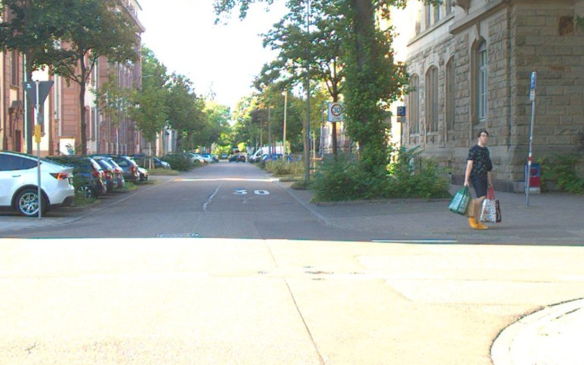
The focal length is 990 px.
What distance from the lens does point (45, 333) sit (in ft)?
28.3

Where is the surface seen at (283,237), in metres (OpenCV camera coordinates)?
(-0.15, 0.95, 17.78)

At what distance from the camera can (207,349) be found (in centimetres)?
775

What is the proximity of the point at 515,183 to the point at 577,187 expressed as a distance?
1.92 meters

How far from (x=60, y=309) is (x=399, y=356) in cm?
378

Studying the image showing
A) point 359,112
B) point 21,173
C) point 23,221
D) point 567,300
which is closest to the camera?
point 567,300

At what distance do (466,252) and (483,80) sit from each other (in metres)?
22.7

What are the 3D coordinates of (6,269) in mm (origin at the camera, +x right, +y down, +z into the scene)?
(-3841, 1119, 13388)

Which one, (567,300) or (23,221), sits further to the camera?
(23,221)

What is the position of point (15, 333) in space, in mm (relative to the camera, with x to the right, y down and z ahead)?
(-2361, 1230, 8508)

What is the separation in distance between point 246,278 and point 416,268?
2.55 meters

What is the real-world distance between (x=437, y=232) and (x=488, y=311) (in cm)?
948

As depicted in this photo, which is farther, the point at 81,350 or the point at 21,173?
the point at 21,173

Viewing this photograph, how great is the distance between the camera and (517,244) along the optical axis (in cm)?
1717

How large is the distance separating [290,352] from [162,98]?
220 ft

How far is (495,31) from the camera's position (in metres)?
33.4

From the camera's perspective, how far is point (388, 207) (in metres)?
27.0

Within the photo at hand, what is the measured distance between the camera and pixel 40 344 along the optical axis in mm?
8050

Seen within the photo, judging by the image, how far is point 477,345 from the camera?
823 centimetres

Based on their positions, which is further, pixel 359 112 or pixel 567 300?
pixel 359 112

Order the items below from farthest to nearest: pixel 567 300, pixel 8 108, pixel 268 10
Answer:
pixel 8 108, pixel 268 10, pixel 567 300

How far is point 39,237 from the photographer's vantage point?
61.5 feet

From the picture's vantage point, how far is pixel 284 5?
33.8 m
